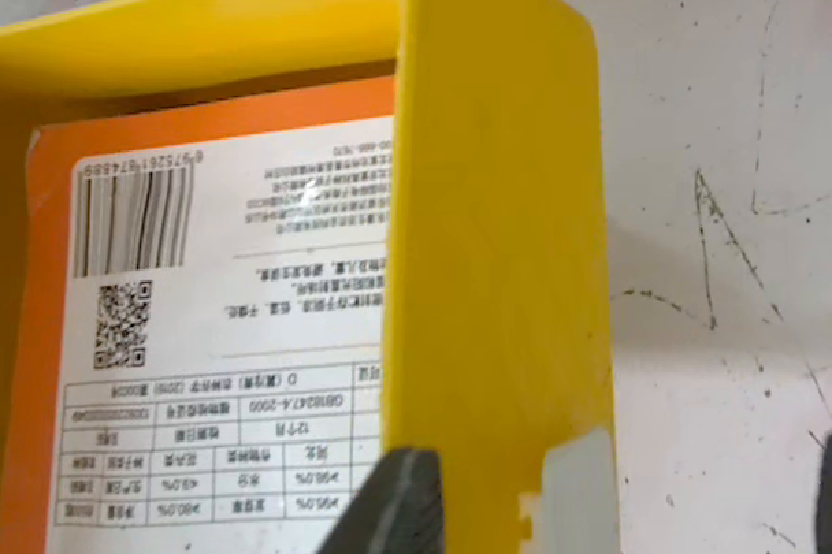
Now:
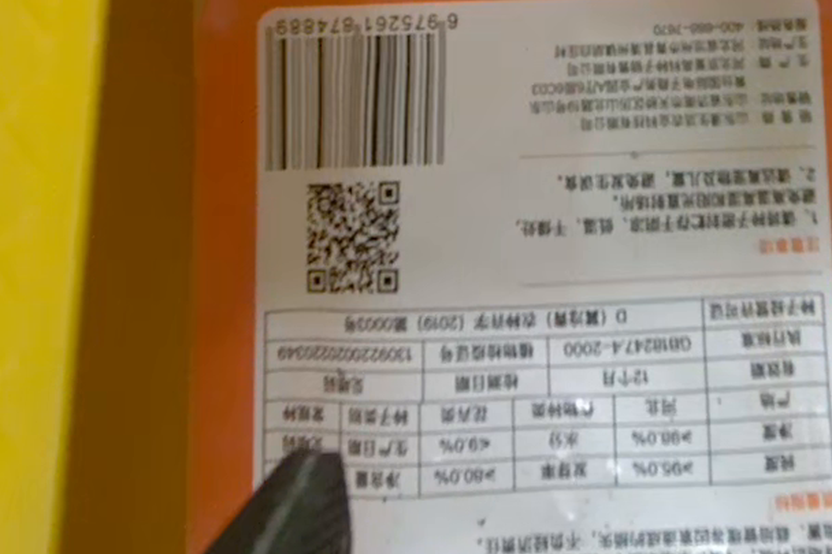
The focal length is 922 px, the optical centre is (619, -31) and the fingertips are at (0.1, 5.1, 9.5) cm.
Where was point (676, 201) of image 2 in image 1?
[337, 285]
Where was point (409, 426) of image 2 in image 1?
[143, 469]
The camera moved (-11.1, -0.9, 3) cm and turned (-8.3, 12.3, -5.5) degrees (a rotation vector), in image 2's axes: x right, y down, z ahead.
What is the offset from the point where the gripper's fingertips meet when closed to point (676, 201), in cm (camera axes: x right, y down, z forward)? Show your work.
Same point in image 1: (337, 285)
Lens distortion: small
Without the rotation = (337, 285) rotated by (8.3, -12.3, 5.5) degrees = (92, 125)
Parallax in x = 92 - 676 = -584 px
Pixels from centre = 92 - 619 = -527 px
Depth = (focal length · move right - pixels from centre · move ahead) / parallax = (922 · (-11.1) - (-527) · 3) / (-584) = (-10234.2 - (-1581)) / (-584) = -8653.2 / (-584) = 14.8 cm
Right of the camera ≈ 0.9 cm
Down from the camera ≈ 3.5 cm
Offset = (right, down, depth) - fingertips = (0.9, 3.5, 14.8) - (0.1, 5.1, 9.5) = (0.8, -1.6, 5.3) cm
Between the fingers? no
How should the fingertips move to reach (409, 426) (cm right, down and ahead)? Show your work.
Same point in image 1: (143, 469)
Lens distortion: small
Without the rotation = (143, 469) rotated by (8.3, -12.3, 5.5) degrees = (-145, 308)
Parallax in x = -145 - 409 = -554 px
Pixels from centre = -145 - 619 = -764 px
Depth = (focal length · move right - pixels from centre · move ahead) / parallax = (922 · (-11.1) - (-764) · 3) / (-554) = (-10234.2 - (-2292)) / (-554) = -7942.2 / (-554) = 14.3 cm
Right of the camera ≈ -3.3 cm
Down from the camera ≈ 6.6 cm
Offset = (right, down, depth) - fingertips = (-3.3, 6.6, 14.3) - (0.1, 5.1, 9.5) = (-3.4, 1.5, 4.8) cm
Between the fingers? no
